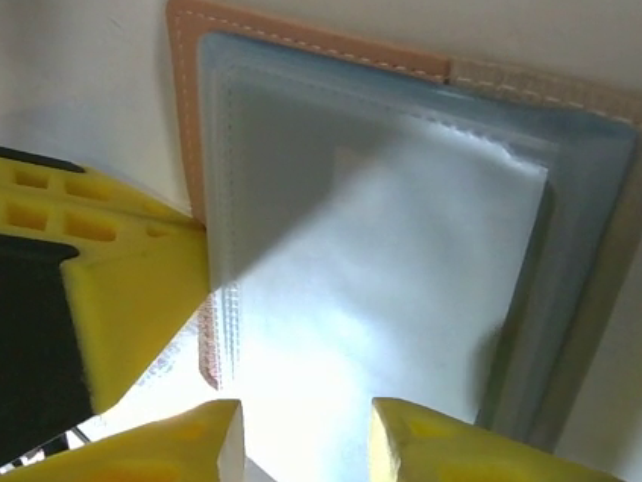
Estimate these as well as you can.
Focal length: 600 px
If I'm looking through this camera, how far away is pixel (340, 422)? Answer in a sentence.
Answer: Pixel (340, 422) lies at roughly 11.9 cm from the camera.
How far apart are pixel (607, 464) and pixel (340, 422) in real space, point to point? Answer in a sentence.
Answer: Going straight from pixel (607, 464) to pixel (340, 422) covers 4.8 cm.
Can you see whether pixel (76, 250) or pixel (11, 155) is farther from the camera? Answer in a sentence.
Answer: Out of pixel (76, 250) and pixel (11, 155), the one further from the camera is pixel (11, 155).
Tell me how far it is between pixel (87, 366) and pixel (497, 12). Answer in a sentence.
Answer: A straight line from pixel (87, 366) to pixel (497, 12) would be 9.3 cm long.
